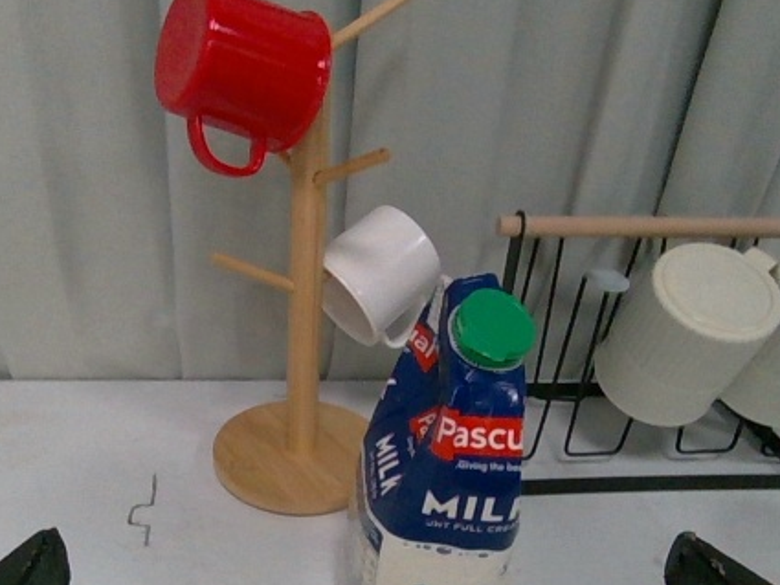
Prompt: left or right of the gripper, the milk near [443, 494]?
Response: Right.

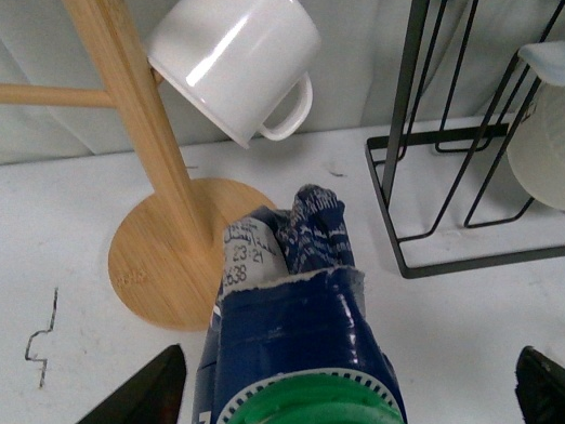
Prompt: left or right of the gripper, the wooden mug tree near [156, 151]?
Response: Left.

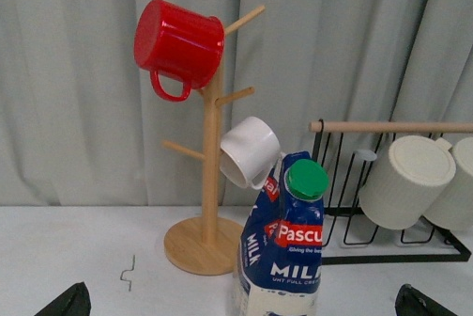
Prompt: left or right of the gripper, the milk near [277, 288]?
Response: Right.

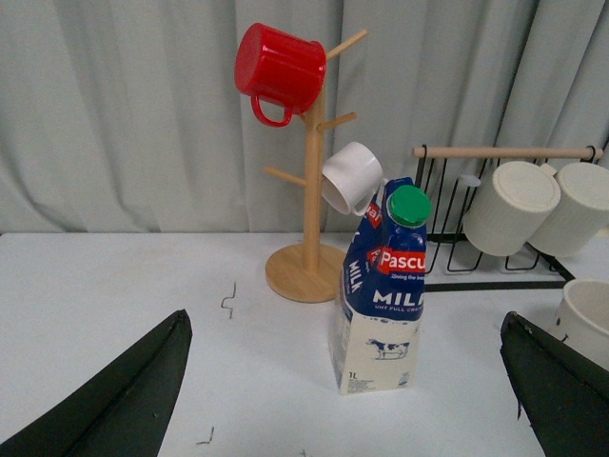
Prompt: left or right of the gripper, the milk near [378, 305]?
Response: Right.

